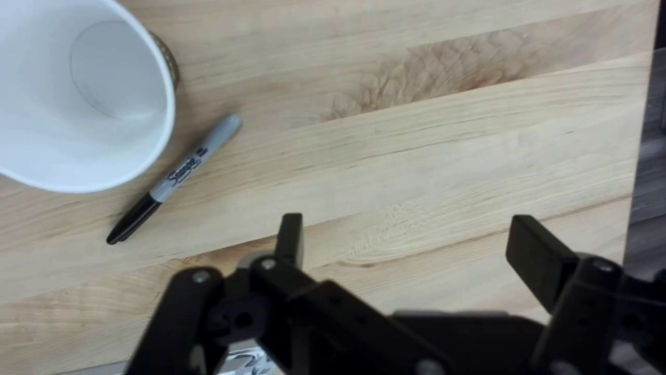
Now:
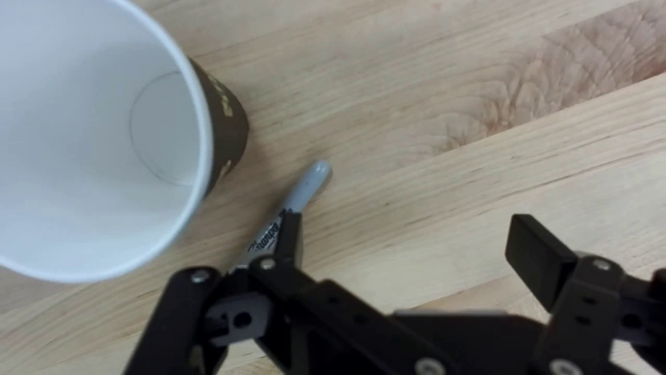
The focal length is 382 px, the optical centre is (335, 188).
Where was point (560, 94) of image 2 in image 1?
[412, 91]
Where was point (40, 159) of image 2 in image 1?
[5, 90]
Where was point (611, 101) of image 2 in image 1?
[444, 101]
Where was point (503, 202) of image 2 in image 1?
[366, 161]
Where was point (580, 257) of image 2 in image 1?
on the gripper
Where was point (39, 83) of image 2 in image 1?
[5, 27]
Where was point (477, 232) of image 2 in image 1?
[344, 180]
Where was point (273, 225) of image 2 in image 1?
[191, 161]
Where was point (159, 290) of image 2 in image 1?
[85, 202]
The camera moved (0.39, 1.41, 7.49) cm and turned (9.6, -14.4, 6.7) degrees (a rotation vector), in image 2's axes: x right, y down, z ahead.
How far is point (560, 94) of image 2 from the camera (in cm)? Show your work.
In image 1: (412, 91)
Lens distortion: small
Without the rotation = (412, 91) rotated by (-9.6, 14.4, -6.7) degrees = (506, 137)
Disparity in x = 506 - 560 = -54 px
Pixels from centre = 506 - 335 = 171 px
Depth = (focal length * move right - pixels from centre * move ahead) / disparity = (382 * 0.39 - 171 * 7.49) / (-54) = (148.98 - 1280.79) / (-54) = -1131.81 / (-54) = 21.0 cm
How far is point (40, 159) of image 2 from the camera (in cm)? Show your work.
In image 1: (5, 90)
Lens distortion: small
Without the rotation = (5, 90) rotated by (-9.6, 14.4, -6.7) degrees = (145, 193)
Disparity in x = 145 - 40 = 105 px
Pixels from centre = 145 - 335 = -190 px
Depth = (focal length * move right - pixels from centre * move ahead) / disparity = (382 * 0.39 - (-190) * 7.49) / 105 = (148.98 - (-1423.1)) / 105 = 1572.08 / 105 = 15.0 cm
